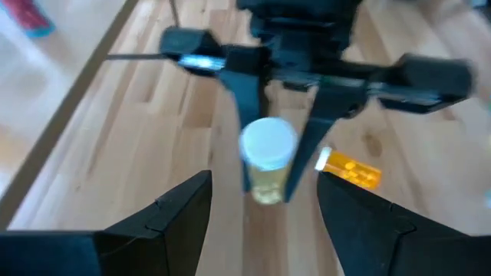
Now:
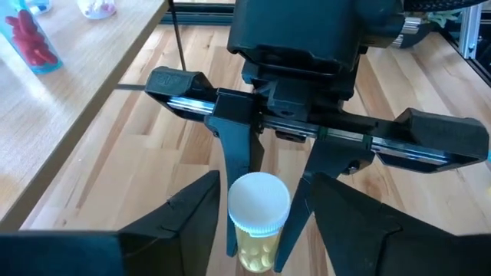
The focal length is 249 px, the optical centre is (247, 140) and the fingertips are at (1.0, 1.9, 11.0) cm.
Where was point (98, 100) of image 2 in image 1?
[94, 63]
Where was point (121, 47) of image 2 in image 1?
[113, 7]
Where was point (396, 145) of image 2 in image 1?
[392, 89]
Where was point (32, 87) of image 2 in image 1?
[28, 52]
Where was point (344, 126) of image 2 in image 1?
[344, 73]
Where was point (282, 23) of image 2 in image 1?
out of view
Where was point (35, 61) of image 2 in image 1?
[27, 24]
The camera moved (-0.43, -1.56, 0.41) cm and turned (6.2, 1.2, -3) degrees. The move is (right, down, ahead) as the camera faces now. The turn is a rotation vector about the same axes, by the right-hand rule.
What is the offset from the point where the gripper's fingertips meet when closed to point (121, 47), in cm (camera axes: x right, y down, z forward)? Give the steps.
In image 1: (113, 7)
Lens distortion: small
Corrected for the turn = (113, 7) rotated by (-6.2, -1.2, 3) degrees = (119, 32)
Shift in y = 32 - 47 = -15 px
Pixels from centre = 32 - 140 = -108 px
Depth = (focal length * move down - pixels from centre * move ahead) / shift = (249 * (-1.56) - (-108) * 0.41) / (-15) = (-388.44 - (-44.28)) / (-15) = -344.16 / (-15) = 22.9 cm
Right of the camera = (x - centre x) * depth / focal length = (121 - 247) * 22.9 / 249 = -11.6 cm
Down from the camera = (y - centre y) * depth / focal length = (47 - 140) * 22.9 / 249 = -8.6 cm
Offset = (right, down, depth) - fingertips = (-11.6, -8.6, 22.9) - (1.0, 1.9, 11.0) = (-12.6, -10.5, 11.9) cm
Between the fingers? no
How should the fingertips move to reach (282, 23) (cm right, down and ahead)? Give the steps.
In image 1: out of view, so can't triangulate
Estimated depth ≈ 9.5 cm
Right of the camera = (x - centre x) * depth / focal length = (282 - 247) * 9.5 / 249 = 1.3 cm
Down from the camera = (y - centre y) * depth / focal length = (23 - 140) * 9.5 / 249 = -4.5 cm
Offset = (right, down, depth) - fingertips = (1.3, -4.5, 9.5) - (1.0, 1.9, 11.0) = (0.3, -6.4, -1.5) cm
Between the fingers? no
